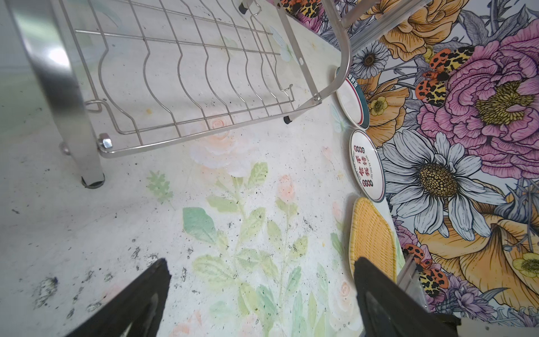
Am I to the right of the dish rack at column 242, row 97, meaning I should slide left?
Yes.

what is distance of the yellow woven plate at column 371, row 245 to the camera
About 44.2 centimetres.

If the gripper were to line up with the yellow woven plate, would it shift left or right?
Right.

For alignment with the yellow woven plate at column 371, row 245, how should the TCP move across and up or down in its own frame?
25.2 centimetres right; 27.1 centimetres down.

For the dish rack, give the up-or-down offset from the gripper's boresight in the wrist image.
3.6 centimetres up.

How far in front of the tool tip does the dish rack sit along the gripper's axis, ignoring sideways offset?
About 27.1 centimetres.

